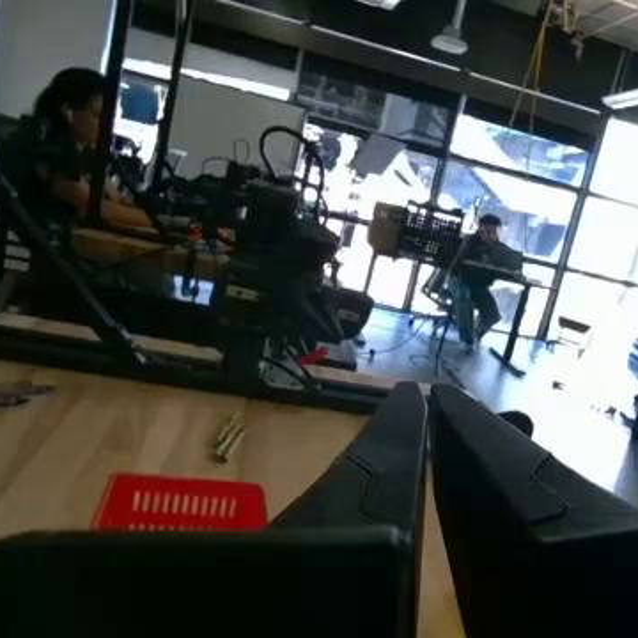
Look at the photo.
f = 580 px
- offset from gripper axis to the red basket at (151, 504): 18cm left, 22cm down
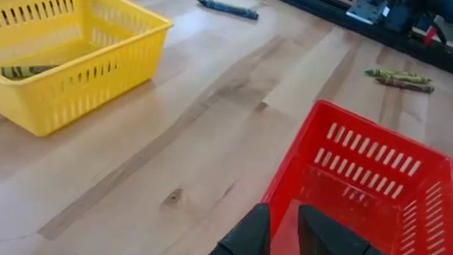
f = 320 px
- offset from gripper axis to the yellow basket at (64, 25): 19cm left, 8cm up
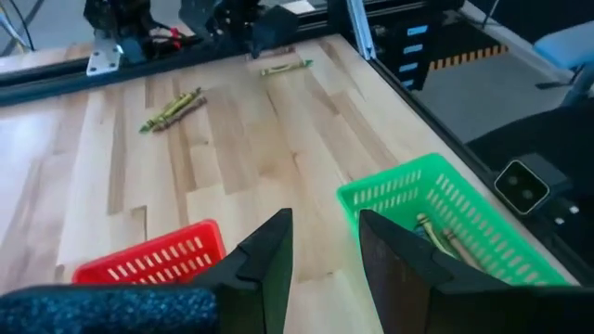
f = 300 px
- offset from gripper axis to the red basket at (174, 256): 12cm left, 10cm down
